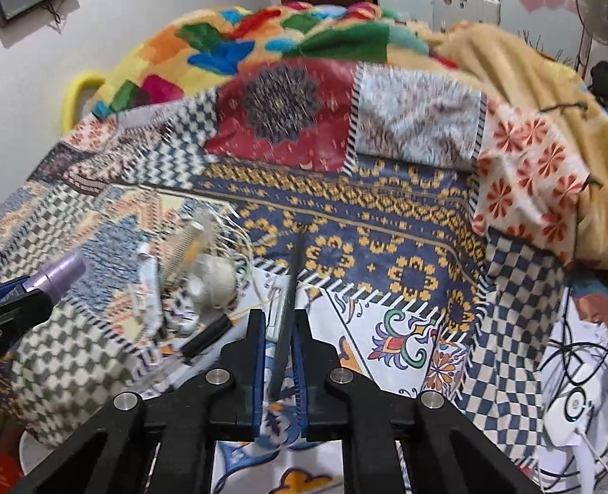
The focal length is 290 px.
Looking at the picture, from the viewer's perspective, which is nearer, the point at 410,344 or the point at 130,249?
the point at 410,344

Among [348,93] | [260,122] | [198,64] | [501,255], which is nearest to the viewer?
[501,255]

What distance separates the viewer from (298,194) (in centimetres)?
29.6

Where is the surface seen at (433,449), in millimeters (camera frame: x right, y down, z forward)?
(32, 47, 53)

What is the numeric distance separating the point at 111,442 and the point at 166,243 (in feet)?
0.843

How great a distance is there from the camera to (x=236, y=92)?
0.377m

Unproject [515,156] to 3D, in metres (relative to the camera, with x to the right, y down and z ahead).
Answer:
(0.223, -0.092, 0.236)

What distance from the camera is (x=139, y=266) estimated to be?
0.868ft

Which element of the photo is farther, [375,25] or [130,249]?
[375,25]

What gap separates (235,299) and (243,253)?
4.7 cm

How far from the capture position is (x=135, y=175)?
369mm

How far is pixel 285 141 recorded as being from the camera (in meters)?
0.371

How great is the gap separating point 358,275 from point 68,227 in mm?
397

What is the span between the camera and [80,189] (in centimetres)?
38.2

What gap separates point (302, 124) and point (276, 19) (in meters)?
0.488

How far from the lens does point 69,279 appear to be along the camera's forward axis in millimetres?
125

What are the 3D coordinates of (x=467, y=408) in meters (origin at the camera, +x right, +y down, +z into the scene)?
(0.152, 0.143, 0.206)

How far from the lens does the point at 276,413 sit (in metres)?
0.177

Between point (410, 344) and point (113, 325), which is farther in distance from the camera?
point (113, 325)

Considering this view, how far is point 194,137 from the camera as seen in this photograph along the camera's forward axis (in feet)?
1.390

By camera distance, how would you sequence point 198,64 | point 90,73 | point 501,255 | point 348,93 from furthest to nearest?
1. point 90,73
2. point 198,64
3. point 348,93
4. point 501,255

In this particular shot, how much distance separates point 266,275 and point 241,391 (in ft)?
0.564

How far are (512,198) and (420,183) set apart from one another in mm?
111
